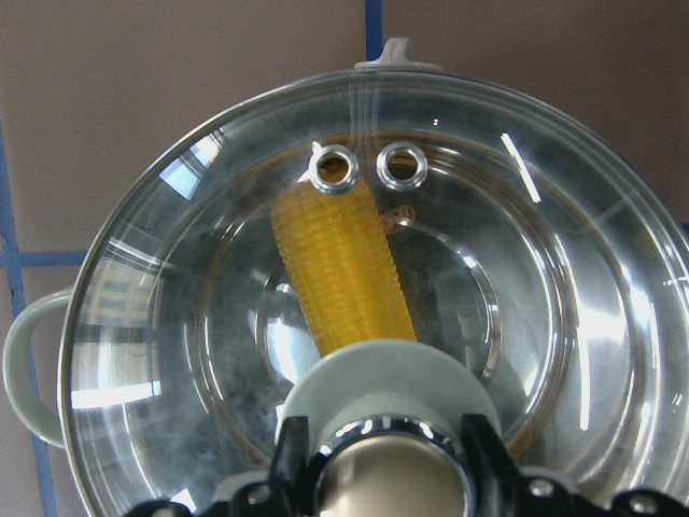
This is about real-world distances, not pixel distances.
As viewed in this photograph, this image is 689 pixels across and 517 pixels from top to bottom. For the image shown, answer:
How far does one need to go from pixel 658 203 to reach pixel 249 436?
0.219 m

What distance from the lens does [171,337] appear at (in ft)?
0.735

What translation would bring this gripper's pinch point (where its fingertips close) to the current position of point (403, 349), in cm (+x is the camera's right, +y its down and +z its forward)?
(0.5, -3.1, -0.9)

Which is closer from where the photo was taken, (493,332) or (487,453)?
(487,453)

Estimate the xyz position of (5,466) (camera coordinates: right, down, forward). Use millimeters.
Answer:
(-244, 150, 348)

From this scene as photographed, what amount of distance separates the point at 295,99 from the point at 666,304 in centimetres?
15.4

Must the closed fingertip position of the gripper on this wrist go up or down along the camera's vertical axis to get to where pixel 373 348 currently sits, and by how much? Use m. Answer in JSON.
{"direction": "up", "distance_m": 0.032}

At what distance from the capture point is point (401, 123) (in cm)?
18.3

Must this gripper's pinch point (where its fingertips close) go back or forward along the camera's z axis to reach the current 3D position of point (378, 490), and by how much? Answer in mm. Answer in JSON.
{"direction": "back", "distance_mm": 37}

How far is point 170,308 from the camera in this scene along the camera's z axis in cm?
21.6

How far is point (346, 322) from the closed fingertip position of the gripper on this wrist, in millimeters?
69

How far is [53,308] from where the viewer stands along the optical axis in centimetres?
20.5

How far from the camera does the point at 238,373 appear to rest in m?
0.267

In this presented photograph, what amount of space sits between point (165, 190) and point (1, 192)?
0.683 feet

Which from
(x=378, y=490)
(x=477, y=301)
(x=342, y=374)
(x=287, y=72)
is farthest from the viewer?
(x=287, y=72)

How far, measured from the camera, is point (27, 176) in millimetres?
314

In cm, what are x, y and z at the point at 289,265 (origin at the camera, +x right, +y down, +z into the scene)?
(-2.9, 0.5, 23.0)

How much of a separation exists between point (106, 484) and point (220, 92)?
217 mm

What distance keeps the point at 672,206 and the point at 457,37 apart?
16.5 cm

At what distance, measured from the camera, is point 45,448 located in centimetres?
34.4

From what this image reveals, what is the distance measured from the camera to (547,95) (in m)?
0.293

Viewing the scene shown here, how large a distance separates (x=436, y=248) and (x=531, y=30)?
140 millimetres

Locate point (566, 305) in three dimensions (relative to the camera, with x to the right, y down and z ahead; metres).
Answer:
(0.105, 0.024, 0.241)

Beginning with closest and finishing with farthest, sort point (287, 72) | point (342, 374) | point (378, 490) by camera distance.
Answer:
point (378, 490) < point (342, 374) < point (287, 72)

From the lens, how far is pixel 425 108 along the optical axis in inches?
6.97

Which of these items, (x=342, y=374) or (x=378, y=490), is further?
(x=342, y=374)

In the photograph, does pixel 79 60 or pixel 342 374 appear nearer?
pixel 342 374
